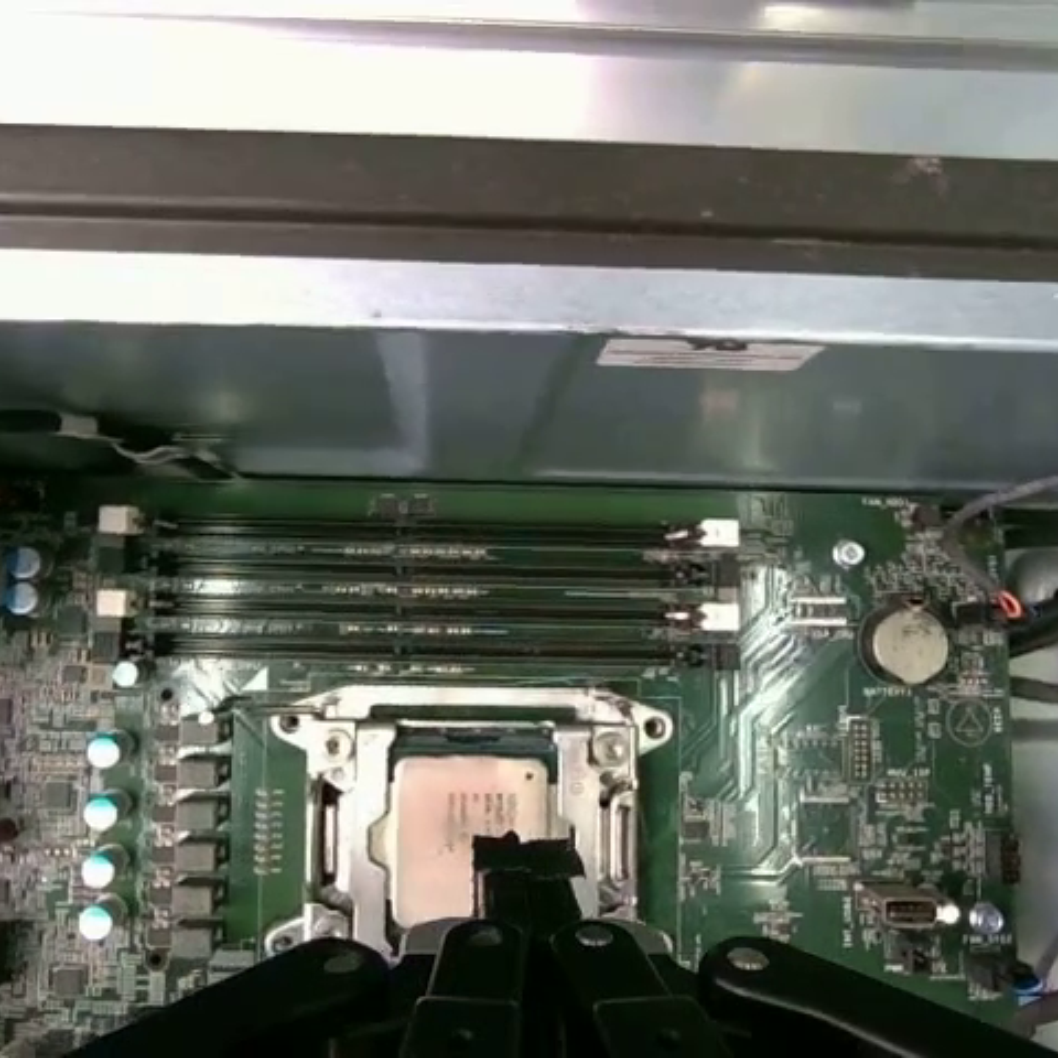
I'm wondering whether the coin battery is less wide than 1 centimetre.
No.

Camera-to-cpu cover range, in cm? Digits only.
22

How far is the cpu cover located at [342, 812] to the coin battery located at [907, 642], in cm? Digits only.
15

